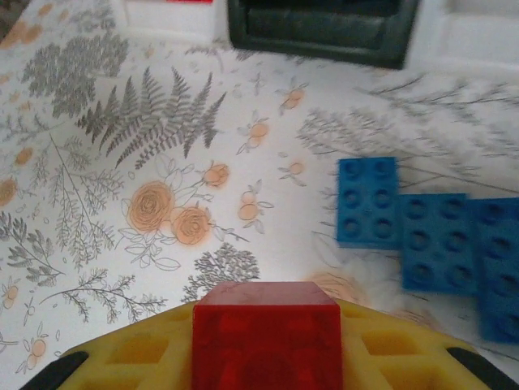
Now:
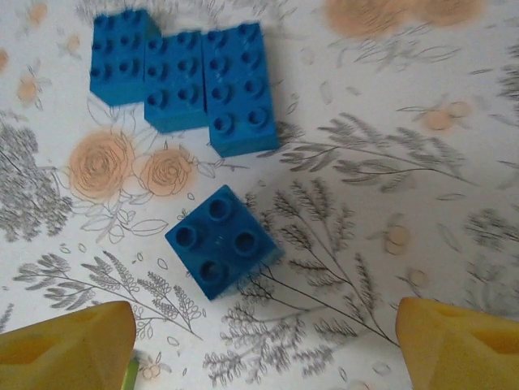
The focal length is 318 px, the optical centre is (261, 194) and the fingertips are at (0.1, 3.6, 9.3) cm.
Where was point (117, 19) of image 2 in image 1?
[365, 167]
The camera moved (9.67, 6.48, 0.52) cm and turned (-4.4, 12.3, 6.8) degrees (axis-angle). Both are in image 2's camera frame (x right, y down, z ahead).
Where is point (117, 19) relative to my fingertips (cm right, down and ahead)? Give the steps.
Match in image 1: (365, 167)
Lens distortion: small
Corrected for the turn = (365, 167) rotated by (4.4, -12.3, -6.8) degrees = (289, 136)
Shift in x = 289 - 117 = 172 px
Pixels from centre = 289 - 261 = 28 px
Depth = (focal length · move right - pixels from centre · move ahead) / shift = (318 · 9.67 - 28 · 0.52) / 172 = (3075.06 - 14.56) / 172 = 3060.5 / 172 = 17.8 cm
Right of the camera ≈ -8.2 cm
Down from the camera ≈ -10.0 cm
Offset = (right, down, depth) - fingertips = (-8.2, -10.0, 17.8) - (0.1, 3.6, 9.3) = (-8.3, -13.6, 8.5) cm
Is that point where the fingertips would close? no
